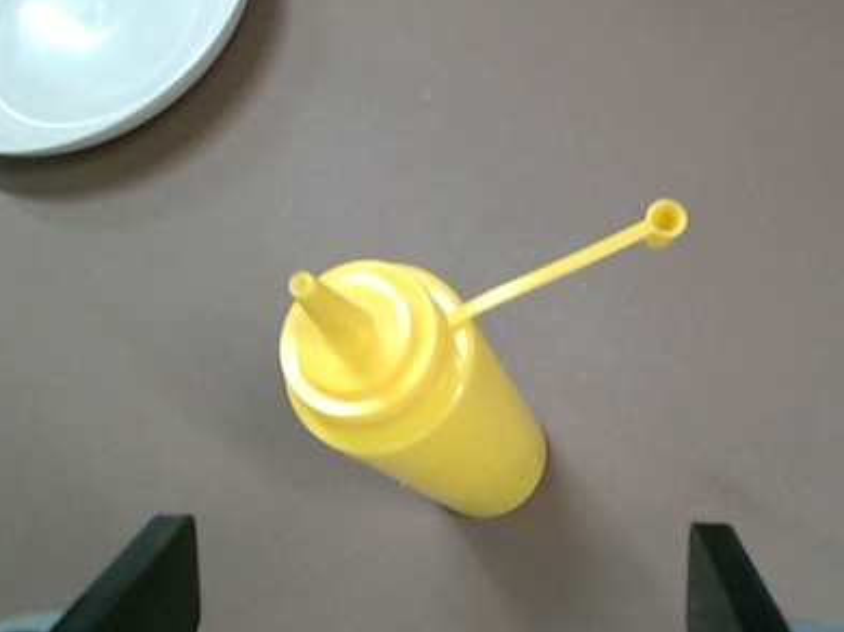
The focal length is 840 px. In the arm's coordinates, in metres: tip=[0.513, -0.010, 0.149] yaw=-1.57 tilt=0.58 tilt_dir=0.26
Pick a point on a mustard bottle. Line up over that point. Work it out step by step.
Mustard bottle: at (414, 390)
Going straight down, the gripper lands at: (546, 581)
Offset right in the image: about -0.010 m
Offset up in the image: about 0.032 m
Image right, in the arm's axes = (cos(yaw), sin(yaw)) = (cos(-1.57), sin(-1.57)) = (0.001, -1.000)
Image up, in the arm's axes = (-sin(yaw), cos(yaw)) = (1.000, 0.001)
Move = offset right * image right + offset up * image up = -0.010 * (0.001, -1.000) + 0.032 * (1.000, 0.001) = (0.032, 0.010) m
Goal = tip + move = (0.513, -0.010) + (0.032, 0.010) = (0.545, 0.000) m
Length of the move = sqrt(0.032^2 + 0.010^2) = 0.034 m
Already lined up (within 0.02 m)? 0.034 >= 0.02, so no
